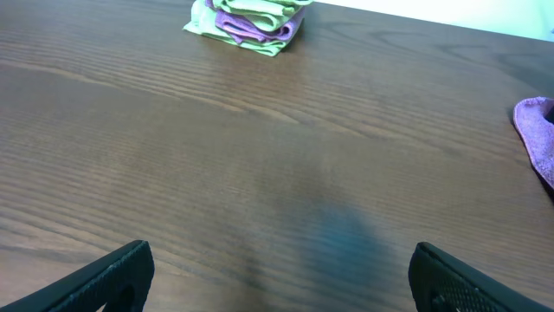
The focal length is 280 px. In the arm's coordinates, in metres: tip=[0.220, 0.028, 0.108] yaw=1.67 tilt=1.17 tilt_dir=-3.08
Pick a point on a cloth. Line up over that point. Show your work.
Cloth: at (533, 126)
Where the gripper would land: below the image
Error right in the image ≈ 0.315 m
Error up in the image ≈ 0.209 m
Image right, in the arm's axes = (cos(yaw), sin(yaw)) = (cos(1.67), sin(1.67)) = (-0.099, 0.995)
Image up, in the arm's axes = (-sin(yaw), cos(yaw)) = (-0.995, -0.099)
Move = error right × image right + error up × image up = 0.315 × (-0.099, 0.995) + 0.209 × (-0.995, -0.099) = (-0.239, 0.293) m
Target = tip + move = (0.220, 0.028) + (-0.239, 0.293) = (-0.019, 0.321) m
Distance to move = √((-0.239)² + 0.293²) = 0.378 m
Already lined up (within 0.02 m)? 0.378 ≥ 0.02, so no
